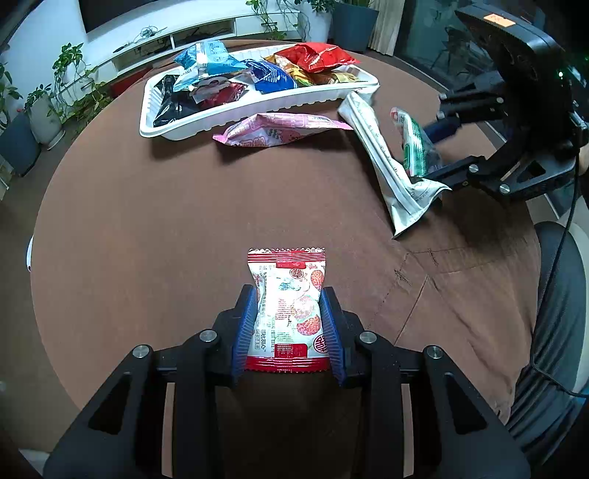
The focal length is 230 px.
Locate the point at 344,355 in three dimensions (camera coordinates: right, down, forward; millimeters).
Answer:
(23, 51, 84)

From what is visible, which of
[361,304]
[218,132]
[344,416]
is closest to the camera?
[344,416]

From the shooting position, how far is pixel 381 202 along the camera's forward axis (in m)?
0.197

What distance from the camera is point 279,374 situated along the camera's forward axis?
0.127 m

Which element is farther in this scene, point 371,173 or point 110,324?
point 371,173

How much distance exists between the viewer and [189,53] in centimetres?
18.3

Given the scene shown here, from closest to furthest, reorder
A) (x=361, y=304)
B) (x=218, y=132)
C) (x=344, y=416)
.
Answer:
(x=344, y=416) < (x=361, y=304) < (x=218, y=132)

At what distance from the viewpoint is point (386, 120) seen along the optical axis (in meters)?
0.250

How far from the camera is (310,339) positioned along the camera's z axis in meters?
0.125

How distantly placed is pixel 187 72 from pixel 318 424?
0.355m

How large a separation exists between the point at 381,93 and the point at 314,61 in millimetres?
118

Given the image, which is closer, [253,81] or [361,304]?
[361,304]

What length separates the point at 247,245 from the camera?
0.171 metres

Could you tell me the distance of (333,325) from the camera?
0.105 metres

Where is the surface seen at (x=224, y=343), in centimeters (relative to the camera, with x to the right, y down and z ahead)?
(-2.6, 4.3, 8.1)

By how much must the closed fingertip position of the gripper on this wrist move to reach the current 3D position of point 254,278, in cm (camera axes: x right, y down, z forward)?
(-2.6, -0.4, 2.7)

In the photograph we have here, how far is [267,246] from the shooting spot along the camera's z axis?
17.0cm

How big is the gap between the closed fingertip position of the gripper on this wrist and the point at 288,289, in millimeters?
22

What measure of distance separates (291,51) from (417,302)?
366 millimetres

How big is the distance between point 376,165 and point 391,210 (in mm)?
43

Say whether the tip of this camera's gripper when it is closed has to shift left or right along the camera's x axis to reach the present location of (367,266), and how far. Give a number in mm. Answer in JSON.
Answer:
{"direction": "right", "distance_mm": 61}

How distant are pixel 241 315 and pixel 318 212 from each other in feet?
0.375

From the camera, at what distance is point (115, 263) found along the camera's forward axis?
15.8cm

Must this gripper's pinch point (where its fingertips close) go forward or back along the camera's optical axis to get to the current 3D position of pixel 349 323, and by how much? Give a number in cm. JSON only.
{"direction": "back", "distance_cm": 2.6}

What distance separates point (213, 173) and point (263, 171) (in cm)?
4.8

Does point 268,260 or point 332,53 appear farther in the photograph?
point 332,53

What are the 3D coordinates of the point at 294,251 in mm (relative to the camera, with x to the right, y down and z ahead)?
(3, 13, 176)
